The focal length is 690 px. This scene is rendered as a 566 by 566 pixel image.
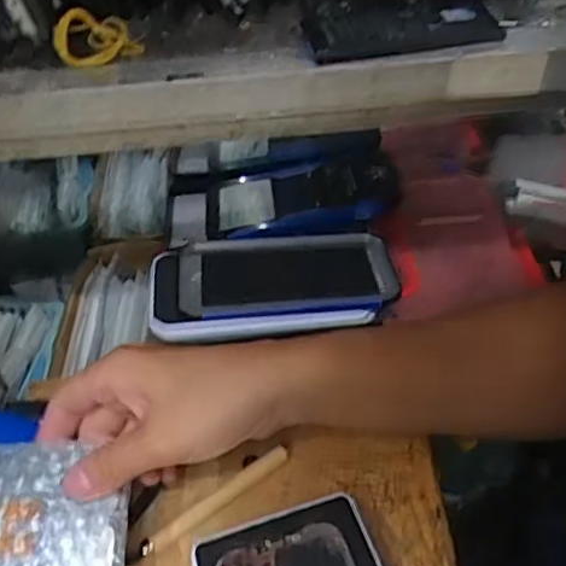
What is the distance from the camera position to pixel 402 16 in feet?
1.20

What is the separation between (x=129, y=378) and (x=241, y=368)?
6.2 centimetres

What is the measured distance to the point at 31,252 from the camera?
2.596ft

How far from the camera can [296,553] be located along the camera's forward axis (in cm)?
39.4

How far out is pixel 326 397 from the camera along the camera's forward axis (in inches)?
14.89

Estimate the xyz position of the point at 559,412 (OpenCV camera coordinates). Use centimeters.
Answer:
(16.4, 7.7, 41.2)

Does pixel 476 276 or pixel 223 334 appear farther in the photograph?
pixel 476 276

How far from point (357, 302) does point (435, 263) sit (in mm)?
109

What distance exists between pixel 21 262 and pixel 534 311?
58.1cm

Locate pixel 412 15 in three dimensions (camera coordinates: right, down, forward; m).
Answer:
(0.069, -0.143, 0.369)

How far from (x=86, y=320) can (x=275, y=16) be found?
1.243 ft

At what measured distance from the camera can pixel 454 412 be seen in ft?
1.33

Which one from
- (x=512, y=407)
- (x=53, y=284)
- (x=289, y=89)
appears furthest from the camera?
(x=53, y=284)

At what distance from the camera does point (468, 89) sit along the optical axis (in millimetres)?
360

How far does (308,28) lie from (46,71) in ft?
0.47

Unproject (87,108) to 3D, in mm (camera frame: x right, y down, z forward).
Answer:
(-103, -92, 362)

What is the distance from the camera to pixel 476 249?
0.63m

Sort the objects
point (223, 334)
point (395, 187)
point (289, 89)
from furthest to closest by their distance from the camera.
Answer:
1. point (395, 187)
2. point (223, 334)
3. point (289, 89)

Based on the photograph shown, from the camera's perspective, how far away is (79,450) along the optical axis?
38.7 centimetres

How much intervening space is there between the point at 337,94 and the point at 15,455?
26.7 centimetres

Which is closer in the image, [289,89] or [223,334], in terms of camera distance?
[289,89]

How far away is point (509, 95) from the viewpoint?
0.36 m
